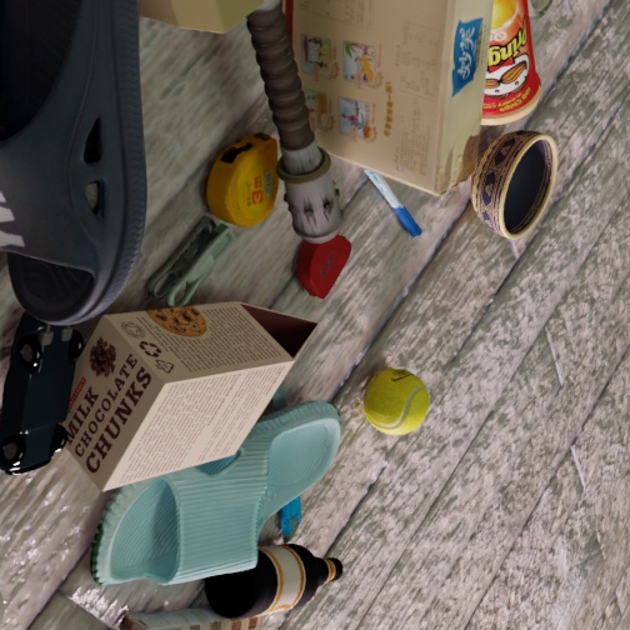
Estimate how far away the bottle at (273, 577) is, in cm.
107.6
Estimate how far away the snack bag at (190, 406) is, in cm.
84.3
